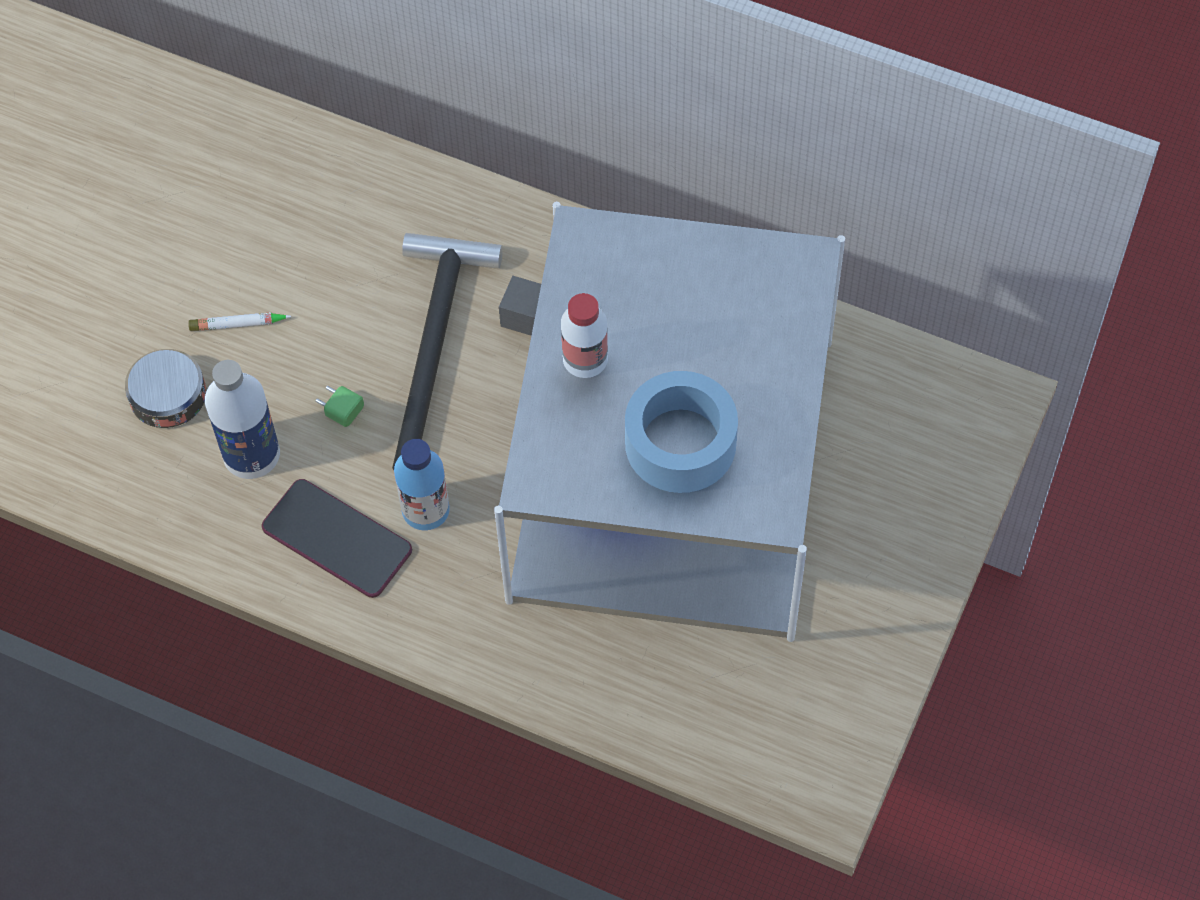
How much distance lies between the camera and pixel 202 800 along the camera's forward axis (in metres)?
2.41

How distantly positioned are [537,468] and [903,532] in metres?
0.44

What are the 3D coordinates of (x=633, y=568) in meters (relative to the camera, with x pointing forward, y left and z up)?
(2.582, -0.035, -0.125)

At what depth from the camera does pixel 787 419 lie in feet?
7.99

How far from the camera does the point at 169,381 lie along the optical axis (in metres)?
2.67

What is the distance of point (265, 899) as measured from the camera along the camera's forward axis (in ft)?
8.71

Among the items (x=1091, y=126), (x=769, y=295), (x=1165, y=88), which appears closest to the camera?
(x=769, y=295)

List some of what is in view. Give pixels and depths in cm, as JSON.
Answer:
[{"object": "can", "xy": [165, 388], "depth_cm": 267.0}]

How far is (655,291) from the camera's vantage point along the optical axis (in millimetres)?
2507

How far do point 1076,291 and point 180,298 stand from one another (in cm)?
105.1

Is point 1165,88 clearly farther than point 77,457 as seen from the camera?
Yes

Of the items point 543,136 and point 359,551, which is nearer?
point 359,551

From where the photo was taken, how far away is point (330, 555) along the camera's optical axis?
260.2cm

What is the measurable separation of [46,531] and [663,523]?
2.322 feet

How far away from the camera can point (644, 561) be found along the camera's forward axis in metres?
2.59

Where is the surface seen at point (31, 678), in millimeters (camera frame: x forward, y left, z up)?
(2302, 533, -214)

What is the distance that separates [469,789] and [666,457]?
1.21 meters

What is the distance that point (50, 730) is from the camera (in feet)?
7.99
